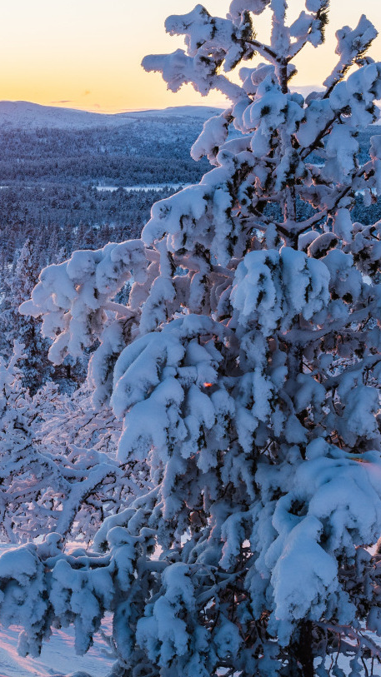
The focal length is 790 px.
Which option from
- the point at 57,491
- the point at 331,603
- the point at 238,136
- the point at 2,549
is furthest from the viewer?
the point at 2,549

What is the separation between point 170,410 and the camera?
18.6 ft

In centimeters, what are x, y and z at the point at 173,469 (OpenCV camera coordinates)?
(-13, 107, 654)

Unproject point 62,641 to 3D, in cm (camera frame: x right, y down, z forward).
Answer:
(-198, 471, 1269)

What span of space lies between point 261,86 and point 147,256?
5.66 ft

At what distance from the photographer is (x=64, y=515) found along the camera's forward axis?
8.25 m

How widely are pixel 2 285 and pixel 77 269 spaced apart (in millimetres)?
71839

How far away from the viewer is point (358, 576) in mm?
7074

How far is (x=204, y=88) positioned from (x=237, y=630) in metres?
4.71

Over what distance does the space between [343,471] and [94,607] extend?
86.9 inches

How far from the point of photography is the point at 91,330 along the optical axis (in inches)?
268

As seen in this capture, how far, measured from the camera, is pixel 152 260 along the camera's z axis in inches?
267

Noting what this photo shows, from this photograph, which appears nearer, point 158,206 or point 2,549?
point 158,206

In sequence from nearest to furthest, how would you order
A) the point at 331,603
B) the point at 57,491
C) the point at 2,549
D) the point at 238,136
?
1. the point at 331,603
2. the point at 238,136
3. the point at 57,491
4. the point at 2,549

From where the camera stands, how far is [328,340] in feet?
23.9

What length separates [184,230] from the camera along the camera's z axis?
20.1 feet

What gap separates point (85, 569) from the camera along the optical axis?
6.65 m

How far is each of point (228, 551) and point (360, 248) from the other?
2.89 meters

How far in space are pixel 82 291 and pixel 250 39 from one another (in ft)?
8.85

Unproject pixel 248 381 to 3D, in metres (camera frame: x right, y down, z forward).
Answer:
(0.47, 0.35, 6.36)

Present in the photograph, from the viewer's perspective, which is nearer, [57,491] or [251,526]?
[251,526]

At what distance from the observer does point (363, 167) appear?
6.79 meters

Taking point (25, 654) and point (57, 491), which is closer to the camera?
point (25, 654)
